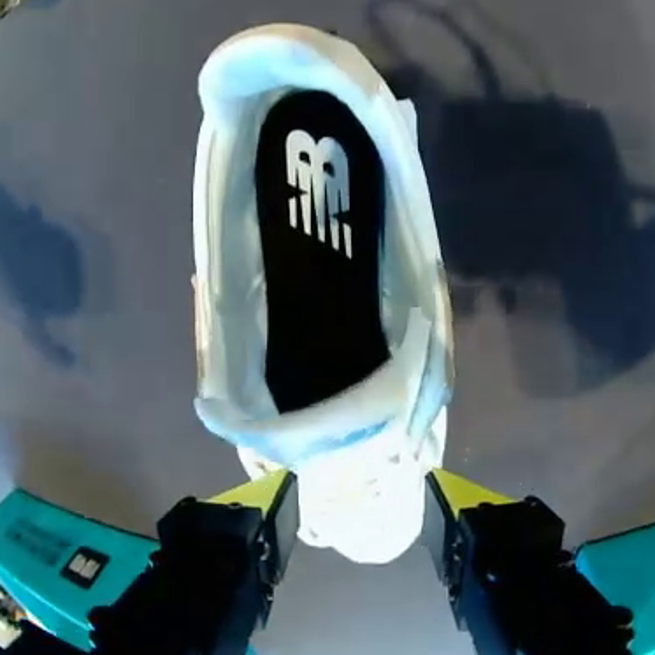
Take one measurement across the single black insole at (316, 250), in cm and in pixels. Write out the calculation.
Actual size ≈ 5.6 cm
Edge pixels: (262, 252), (380, 248)
Size in pixels = √((380 - 262)² + (252 - 248)²) = 118 px
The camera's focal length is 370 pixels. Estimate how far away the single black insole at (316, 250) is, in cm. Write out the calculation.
Distance from the camera = focal length · actual size / size in pixels = 370 · 5.6 / 118 = 17.6 cm
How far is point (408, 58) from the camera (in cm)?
16.9
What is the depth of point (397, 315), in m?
0.174
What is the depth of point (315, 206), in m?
0.163
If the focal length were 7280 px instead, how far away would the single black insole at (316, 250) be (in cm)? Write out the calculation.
Distance from the camera = focal length · actual size / size in pixels = 7280 · 5.6 / 118 = 345.5 cm
